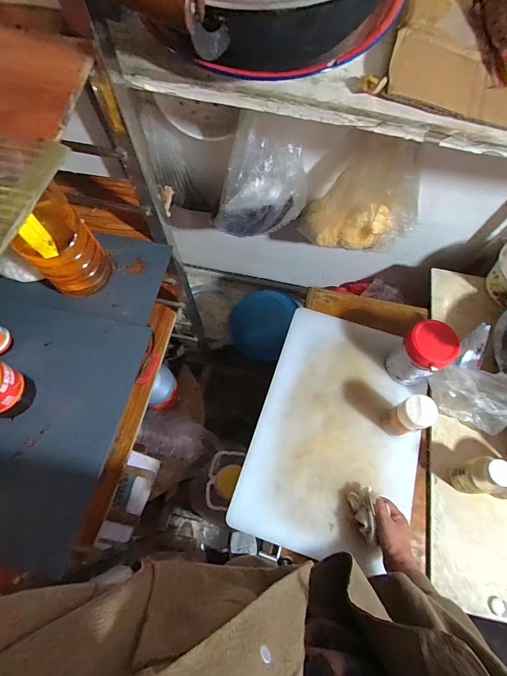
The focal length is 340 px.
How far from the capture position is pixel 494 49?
0.43m

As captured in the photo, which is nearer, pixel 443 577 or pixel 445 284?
pixel 443 577

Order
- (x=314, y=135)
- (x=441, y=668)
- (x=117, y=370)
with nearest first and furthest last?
1. (x=441, y=668)
2. (x=117, y=370)
3. (x=314, y=135)

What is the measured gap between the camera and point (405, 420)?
65.3cm

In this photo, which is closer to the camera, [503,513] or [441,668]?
[441,668]

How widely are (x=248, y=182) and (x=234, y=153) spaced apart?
6.3 centimetres

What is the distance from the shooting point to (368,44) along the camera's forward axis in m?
0.41

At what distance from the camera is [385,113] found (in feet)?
1.41

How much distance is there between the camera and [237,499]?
678 millimetres

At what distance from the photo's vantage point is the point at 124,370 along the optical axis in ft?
1.96

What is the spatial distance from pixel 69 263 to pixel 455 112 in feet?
1.93

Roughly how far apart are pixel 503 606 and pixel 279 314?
99.8 centimetres

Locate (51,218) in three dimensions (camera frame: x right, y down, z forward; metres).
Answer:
(-0.296, -0.174, 0.507)

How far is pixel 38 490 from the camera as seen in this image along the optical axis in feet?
1.64

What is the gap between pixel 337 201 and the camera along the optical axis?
796mm

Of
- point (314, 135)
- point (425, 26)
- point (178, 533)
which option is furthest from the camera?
point (178, 533)

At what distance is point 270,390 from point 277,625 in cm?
56.3

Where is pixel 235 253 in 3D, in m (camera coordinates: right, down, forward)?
(-0.070, -0.319, 1.298)

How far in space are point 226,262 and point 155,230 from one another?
671 millimetres

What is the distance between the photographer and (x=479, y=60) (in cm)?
43.1

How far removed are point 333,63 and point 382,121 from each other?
88 mm

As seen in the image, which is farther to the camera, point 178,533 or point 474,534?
point 178,533

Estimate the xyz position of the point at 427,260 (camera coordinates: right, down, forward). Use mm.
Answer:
(537, -238, 1047)
